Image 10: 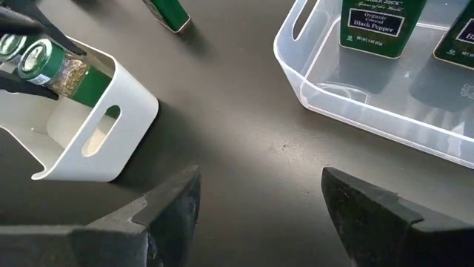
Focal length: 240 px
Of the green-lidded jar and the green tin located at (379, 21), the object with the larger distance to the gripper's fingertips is the green-lidded jar.
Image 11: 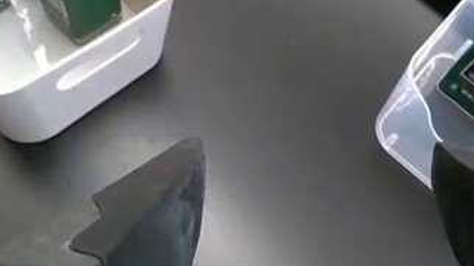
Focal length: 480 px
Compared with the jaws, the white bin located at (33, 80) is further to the left in the image.
